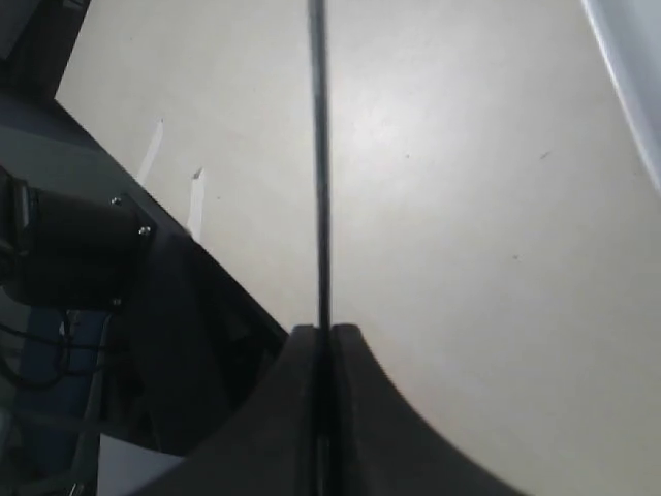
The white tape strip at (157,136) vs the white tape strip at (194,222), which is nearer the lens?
the white tape strip at (194,222)
